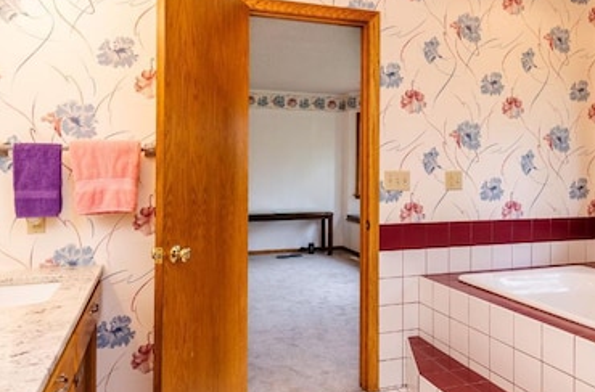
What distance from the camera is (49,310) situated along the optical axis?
1.35m

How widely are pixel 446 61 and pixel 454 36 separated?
144 millimetres

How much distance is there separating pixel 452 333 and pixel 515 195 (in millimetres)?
894

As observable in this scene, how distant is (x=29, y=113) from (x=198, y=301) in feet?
3.26

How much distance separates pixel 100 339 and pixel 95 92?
1019 millimetres

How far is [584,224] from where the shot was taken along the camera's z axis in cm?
267

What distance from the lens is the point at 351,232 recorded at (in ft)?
19.9

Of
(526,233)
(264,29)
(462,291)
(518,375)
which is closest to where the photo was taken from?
(518,375)

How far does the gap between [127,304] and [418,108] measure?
1.65 metres

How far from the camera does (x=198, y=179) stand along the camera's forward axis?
1.71 meters

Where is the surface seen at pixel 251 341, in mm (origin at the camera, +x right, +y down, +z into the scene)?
(-291, 950, 3071)

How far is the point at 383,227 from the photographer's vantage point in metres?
2.32

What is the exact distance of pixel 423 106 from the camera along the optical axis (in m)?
2.35

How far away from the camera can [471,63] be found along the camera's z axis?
2.42 meters

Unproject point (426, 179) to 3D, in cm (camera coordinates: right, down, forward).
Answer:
(68, -9, 238)

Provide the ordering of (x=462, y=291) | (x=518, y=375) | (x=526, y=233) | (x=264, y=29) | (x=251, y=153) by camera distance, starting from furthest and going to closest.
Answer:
(x=251, y=153)
(x=264, y=29)
(x=526, y=233)
(x=462, y=291)
(x=518, y=375)

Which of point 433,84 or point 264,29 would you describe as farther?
point 264,29

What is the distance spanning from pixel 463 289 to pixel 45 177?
184 cm

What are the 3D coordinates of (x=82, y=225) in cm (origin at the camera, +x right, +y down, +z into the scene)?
(-87, 12, 193)

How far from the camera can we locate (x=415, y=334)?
7.79 feet

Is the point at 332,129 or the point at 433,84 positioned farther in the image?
the point at 332,129

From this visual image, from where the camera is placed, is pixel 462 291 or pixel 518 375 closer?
pixel 518 375

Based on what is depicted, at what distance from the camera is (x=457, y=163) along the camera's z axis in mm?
2428
